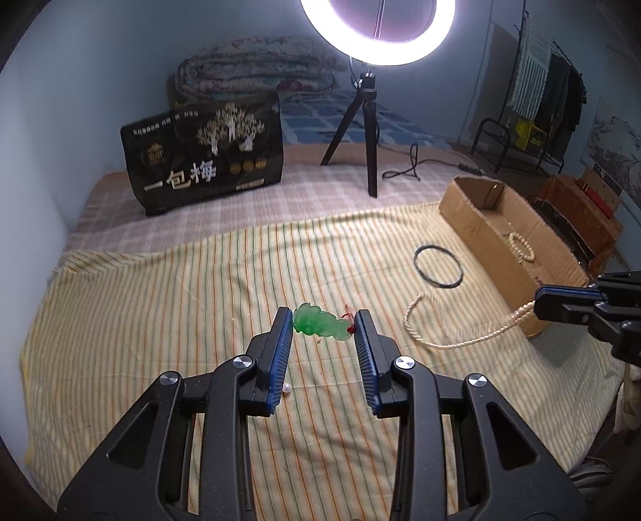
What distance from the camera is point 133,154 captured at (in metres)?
0.24

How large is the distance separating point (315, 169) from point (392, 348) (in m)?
0.40

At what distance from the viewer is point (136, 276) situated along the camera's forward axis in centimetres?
22.7

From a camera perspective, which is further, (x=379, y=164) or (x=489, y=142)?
(x=489, y=142)

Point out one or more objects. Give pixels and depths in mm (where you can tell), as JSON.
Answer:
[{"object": "striped cloth", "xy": [160, 321], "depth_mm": 199}, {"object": "ring-light tripod", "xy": [371, 134]}, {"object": "dark bangle", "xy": [438, 265]}, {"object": "black printed bag", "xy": [204, 156], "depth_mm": 305}, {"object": "green jade pendant", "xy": [319, 327], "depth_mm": 119}]

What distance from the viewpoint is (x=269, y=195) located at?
0.36 meters

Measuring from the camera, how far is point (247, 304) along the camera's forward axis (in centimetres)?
23.0

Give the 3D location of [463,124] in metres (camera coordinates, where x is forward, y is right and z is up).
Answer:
(1.744, 1.286, 1.161)

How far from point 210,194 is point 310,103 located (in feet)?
2.64

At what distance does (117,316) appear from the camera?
189 millimetres

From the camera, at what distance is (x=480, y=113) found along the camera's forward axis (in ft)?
5.44

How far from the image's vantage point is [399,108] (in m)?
1.57

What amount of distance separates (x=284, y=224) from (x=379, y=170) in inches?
10.13

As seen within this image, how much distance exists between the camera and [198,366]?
0.18 m

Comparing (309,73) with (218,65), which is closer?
(218,65)

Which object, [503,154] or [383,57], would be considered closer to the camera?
[383,57]

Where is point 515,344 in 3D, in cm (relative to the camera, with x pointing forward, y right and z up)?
(21.1, 23.0, -10.8)

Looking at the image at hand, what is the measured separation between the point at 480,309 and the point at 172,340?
330 millimetres
